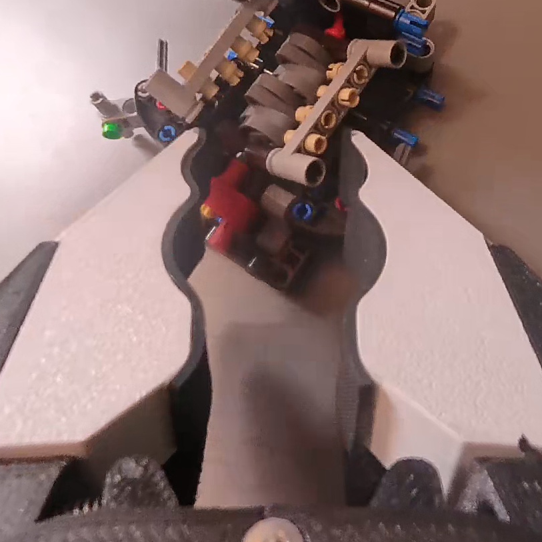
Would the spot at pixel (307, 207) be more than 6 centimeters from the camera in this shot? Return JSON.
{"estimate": true}
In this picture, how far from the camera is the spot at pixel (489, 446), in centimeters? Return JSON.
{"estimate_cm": 6.7}
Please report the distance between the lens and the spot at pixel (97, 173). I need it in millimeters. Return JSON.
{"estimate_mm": 187}
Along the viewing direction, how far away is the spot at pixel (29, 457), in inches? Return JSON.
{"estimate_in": 2.6}
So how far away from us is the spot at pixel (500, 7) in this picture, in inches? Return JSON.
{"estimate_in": 6.6}
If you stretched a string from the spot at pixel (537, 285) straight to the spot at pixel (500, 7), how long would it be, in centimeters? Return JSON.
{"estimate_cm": 12.7}
